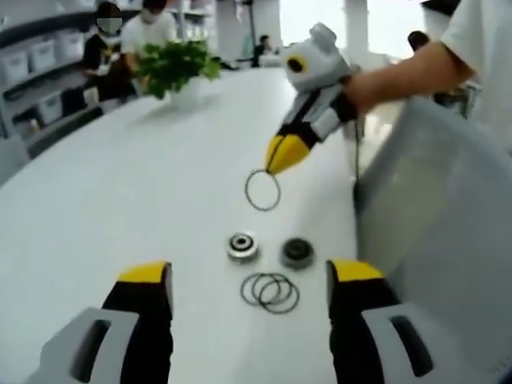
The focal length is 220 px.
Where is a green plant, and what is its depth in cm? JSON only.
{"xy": [168, 65], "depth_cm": 71.3}
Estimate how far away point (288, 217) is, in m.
0.309
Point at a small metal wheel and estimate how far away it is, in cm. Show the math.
Pixel: (242, 245)
Edge pixels: (228, 247), (258, 247)
Span in pixels = 258 − 228 = 30 px
Actual span ≈ 3.6 cm
Depth = focal length × actual span ÷ span in pixels = 220 × 3.6 ÷ 30 = 26.4 cm
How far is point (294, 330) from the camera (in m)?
0.166
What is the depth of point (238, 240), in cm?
25.8
